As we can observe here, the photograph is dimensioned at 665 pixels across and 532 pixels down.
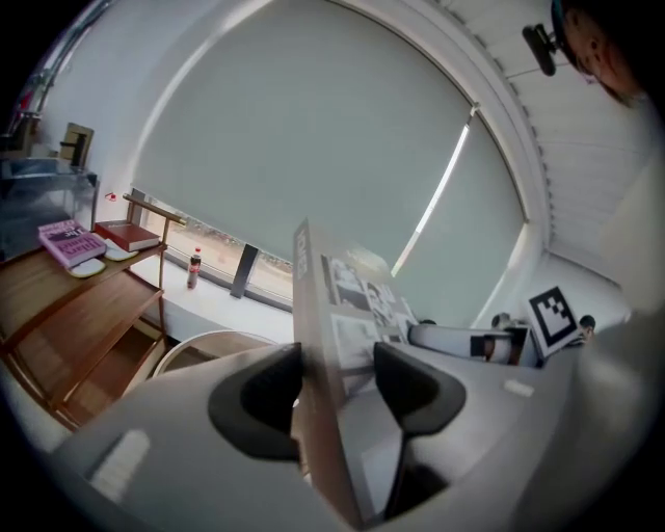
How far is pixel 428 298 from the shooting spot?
1.19 m

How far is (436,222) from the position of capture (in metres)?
0.96

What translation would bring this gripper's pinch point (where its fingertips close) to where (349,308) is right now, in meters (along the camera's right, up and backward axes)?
(0.001, 0.023, -0.002)

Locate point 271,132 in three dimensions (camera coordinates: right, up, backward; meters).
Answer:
(-0.316, 0.646, -0.584)

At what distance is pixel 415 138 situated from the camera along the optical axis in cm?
73.3

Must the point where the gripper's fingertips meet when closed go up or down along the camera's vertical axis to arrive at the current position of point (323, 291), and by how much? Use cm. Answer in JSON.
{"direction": "up", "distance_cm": 3.6}

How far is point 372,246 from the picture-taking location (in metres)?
0.91

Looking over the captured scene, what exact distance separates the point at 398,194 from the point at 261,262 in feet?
3.14

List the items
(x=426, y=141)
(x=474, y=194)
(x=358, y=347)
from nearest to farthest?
(x=358, y=347), (x=426, y=141), (x=474, y=194)

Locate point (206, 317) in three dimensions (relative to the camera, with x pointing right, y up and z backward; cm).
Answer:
(-64.1, -25.0, -61.4)

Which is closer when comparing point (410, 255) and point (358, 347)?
point (358, 347)

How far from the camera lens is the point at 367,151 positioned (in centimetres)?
71.4

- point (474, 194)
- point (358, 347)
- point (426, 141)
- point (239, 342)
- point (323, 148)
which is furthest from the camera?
point (474, 194)

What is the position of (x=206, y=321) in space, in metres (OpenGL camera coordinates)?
(-0.641, -0.270, -0.611)

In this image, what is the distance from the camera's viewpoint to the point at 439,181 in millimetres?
862

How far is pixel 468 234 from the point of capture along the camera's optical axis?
1.07m

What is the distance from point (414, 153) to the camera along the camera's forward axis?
0.77 m

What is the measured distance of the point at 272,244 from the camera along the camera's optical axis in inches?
30.59

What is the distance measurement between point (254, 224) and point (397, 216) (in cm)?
80.1

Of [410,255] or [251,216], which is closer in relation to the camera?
[251,216]

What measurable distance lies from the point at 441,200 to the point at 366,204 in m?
0.57

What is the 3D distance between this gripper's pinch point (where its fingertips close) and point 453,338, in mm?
102

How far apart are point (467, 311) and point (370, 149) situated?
1.90 metres

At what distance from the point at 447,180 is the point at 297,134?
985 mm

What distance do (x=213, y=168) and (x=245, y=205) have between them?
257 mm

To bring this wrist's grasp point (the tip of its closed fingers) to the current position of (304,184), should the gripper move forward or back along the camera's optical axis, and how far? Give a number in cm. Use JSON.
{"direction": "forward", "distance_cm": 60.3}

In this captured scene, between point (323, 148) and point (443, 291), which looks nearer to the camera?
point (323, 148)
